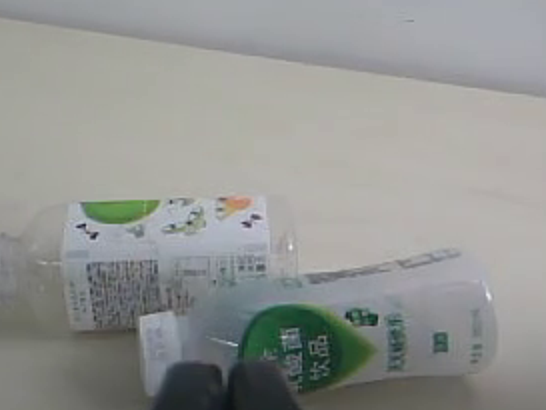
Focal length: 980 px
Estimate depth: the white-labelled plastic bottle seen at <145, 259>. Measure in inches. Just the number.
20.4
Ranking point <257, 281> and point <291, 231> by distance from the camera, which comes out farther?
point <291, 231>
How much is the distance from the white-labelled plastic bottle seen at <145, 259> to point <291, 231>? Measure in inches. Just the number.
5.4
